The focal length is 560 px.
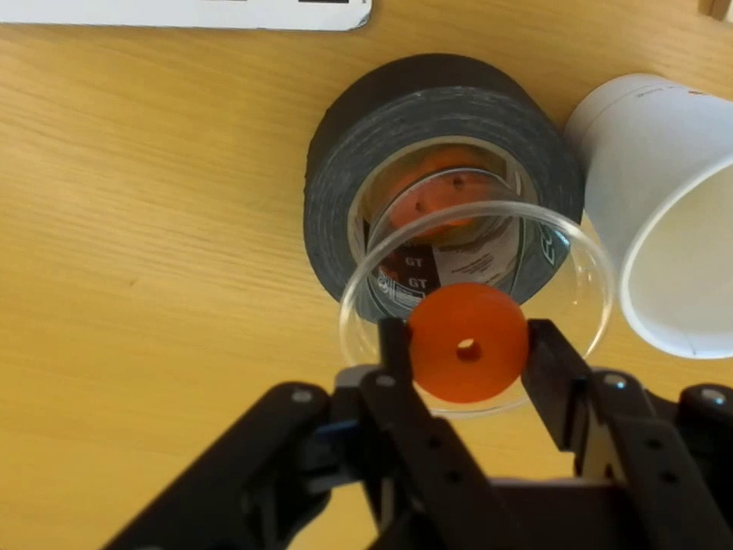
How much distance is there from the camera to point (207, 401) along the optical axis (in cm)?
36.4

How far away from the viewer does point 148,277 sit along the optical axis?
12.01 inches

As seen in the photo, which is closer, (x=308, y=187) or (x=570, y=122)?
(x=308, y=187)

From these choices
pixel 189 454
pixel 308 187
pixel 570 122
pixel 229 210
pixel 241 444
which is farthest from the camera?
pixel 189 454

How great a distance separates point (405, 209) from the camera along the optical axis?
22.1 cm

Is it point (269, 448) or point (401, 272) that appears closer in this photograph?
point (269, 448)

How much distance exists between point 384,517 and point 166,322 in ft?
0.81

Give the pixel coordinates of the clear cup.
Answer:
(485, 208)

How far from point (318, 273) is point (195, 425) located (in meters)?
0.19

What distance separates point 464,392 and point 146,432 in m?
0.28

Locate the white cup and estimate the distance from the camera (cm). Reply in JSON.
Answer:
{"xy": [653, 153], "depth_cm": 19.2}

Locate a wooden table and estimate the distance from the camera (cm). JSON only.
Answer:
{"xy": [66, 192], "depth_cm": 27.3}

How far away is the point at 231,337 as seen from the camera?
1.093 ft

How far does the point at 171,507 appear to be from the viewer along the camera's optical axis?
8.7cm

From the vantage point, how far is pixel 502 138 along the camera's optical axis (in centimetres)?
21.8

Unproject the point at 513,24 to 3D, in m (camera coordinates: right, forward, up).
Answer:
(0.063, 0.239, 0.107)

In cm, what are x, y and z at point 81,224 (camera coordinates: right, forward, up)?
(-14.4, 28.4, 2.6)

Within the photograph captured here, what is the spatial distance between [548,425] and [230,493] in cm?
9.0

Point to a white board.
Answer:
(180, 13)

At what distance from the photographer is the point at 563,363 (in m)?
0.14

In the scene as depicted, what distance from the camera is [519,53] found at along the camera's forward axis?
0.25 metres

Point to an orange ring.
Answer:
(469, 315)
